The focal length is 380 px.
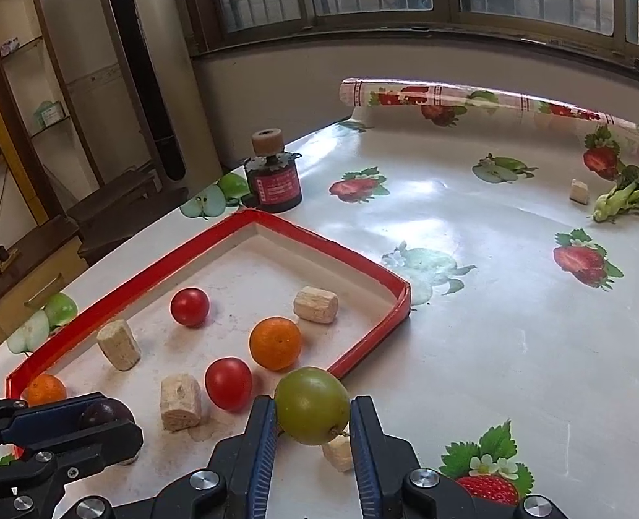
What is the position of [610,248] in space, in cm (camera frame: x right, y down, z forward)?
(29.6, -2.2, 30.5)

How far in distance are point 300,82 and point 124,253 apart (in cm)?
147.9

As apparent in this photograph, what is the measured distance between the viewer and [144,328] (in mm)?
308

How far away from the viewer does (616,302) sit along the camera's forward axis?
0.252 meters

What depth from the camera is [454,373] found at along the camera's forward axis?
233 mm

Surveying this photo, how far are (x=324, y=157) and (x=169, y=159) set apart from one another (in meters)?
1.608

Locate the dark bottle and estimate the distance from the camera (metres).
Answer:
(274,180), 0.410 metres

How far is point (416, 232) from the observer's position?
0.361m

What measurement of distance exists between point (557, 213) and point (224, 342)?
36.8 centimetres

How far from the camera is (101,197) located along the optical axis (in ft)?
4.708

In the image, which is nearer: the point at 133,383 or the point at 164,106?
the point at 133,383

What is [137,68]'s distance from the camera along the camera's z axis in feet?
5.119

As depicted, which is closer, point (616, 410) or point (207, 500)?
point (207, 500)

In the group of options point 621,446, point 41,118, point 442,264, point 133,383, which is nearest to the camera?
point 621,446

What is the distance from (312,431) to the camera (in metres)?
0.115

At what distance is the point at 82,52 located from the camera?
158.7cm

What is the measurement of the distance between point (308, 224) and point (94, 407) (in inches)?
11.75

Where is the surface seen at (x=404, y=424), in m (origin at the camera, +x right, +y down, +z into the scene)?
(0.052, 0.098, 0.209)
